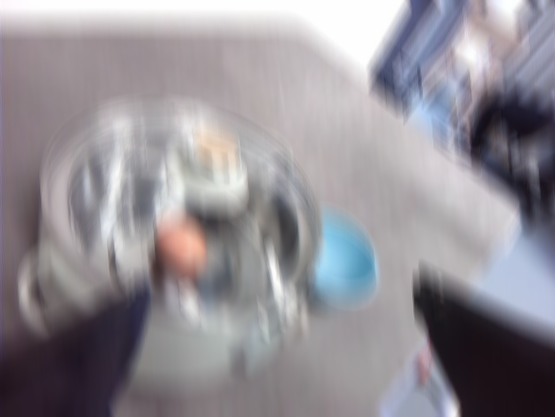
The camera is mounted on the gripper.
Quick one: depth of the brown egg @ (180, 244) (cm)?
The depth is 37.3 cm.

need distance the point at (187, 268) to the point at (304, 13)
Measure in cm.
The distance is about 97.3 cm.

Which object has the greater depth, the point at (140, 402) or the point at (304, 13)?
The point at (304, 13) is deeper.

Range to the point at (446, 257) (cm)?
Estimated at 65.9 cm.

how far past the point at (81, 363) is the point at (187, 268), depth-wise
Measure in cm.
Looks like 28.9 cm.

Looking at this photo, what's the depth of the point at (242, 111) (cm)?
About 72.1 cm from the camera.

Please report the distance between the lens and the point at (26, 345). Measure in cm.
8.6 cm.

